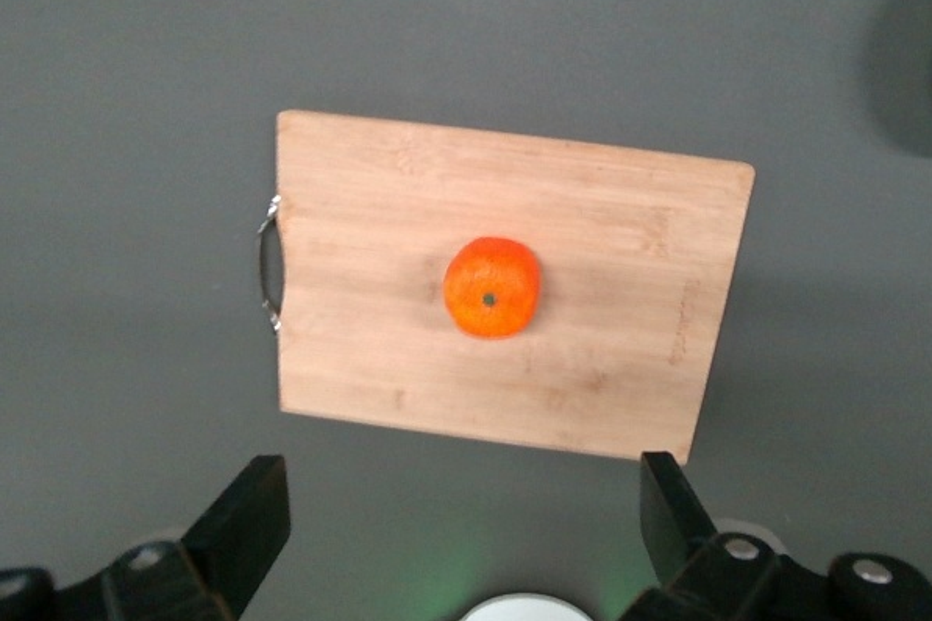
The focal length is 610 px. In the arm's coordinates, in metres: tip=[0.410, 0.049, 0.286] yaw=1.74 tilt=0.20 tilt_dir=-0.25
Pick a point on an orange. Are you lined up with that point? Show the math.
Orange: pixel (494, 273)
Where the gripper would land: (518, 258)
Error right in the image ~ -0.014 m
Error up in the image ~ -0.006 m
Image right, in the arm's axes = (cos(yaw), sin(yaw)) = (cos(1.74), sin(1.74)) = (-0.168, 0.986)
Image up, in the arm's axes = (-sin(yaw), cos(yaw)) = (-0.986, -0.168)
Move = error right * image right + error up * image up = -0.014 * (-0.168, 0.986) + (-0.006) * (-0.986, -0.168) = (0.008, -0.013) m
Target = tip + move = (0.410, 0.049) + (0.008, -0.013) = (0.418, 0.036) m
Distance to move = sqrt(0.008**2 + (-0.013)**2) = 0.015 m
Lined up (within 0.02 m)? 0.015 < 0.02, so yes
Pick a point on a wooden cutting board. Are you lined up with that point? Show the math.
Wooden cutting board: pixel (633, 230)
Where the gripper would land: (518, 258)
Error right in the image ~ 0.079 m
Error up in the image ~ 0.011 m
Image right, in the arm's axes = (cos(yaw), sin(yaw)) = (cos(1.74), sin(1.74)) = (-0.168, 0.986)
Image up, in the arm's axes = (-sin(yaw), cos(yaw)) = (-0.986, -0.168)
Move = error right * image right + error up * image up = 0.079 * (-0.168, 0.986) + 0.011 * (-0.986, -0.168) = (-0.024, 0.076) m
Target = tip + move = (0.410, 0.049) + (-0.024, 0.076) = (0.386, 0.125) m
Distance to move = sqrt((-0.024)**2 + 0.076**2) = 0.080 m
Lined up (within 0.02 m)? 0.080 >= 0.02, so no
